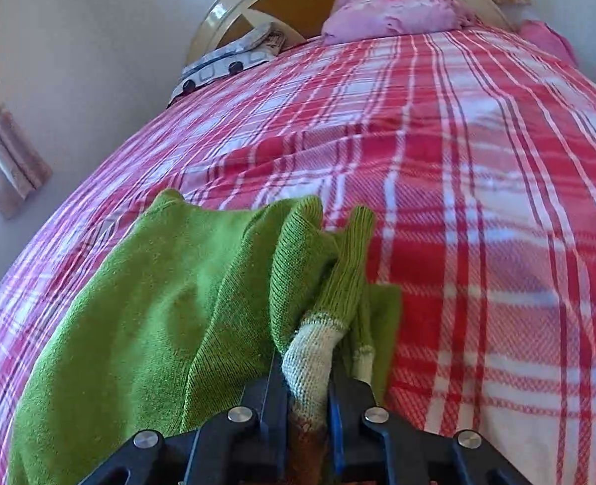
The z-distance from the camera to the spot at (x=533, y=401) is 8.6 cm.
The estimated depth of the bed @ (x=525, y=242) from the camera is 14.1 cm.
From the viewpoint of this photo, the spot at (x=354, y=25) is 91.7 cm away.
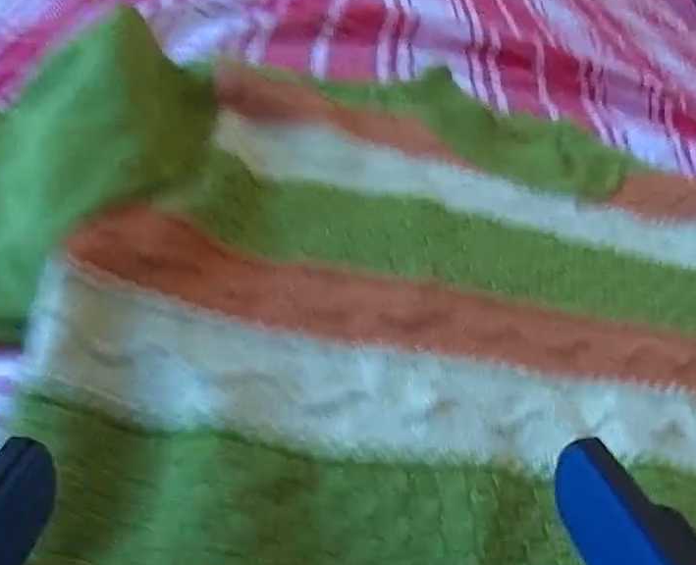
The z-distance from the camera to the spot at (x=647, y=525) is 8.0 cm.
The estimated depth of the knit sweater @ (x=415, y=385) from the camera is 18.0 cm.
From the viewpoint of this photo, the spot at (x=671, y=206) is 32.3 cm away.
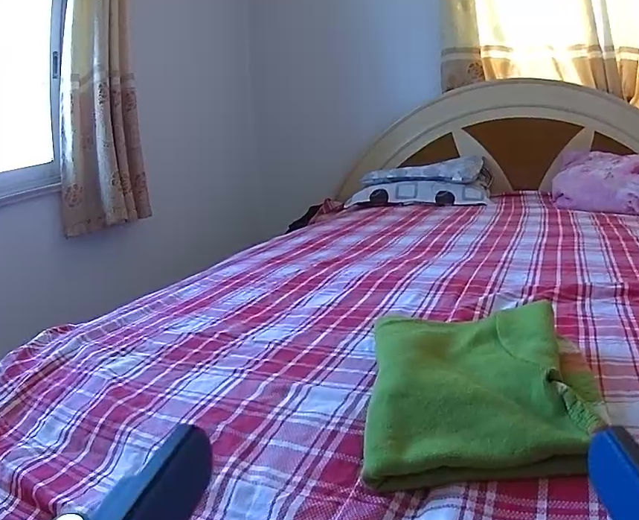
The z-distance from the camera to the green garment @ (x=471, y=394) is 35.3 cm.
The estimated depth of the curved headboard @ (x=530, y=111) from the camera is 181.6 cm.
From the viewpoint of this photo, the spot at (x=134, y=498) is 7.6 cm away.
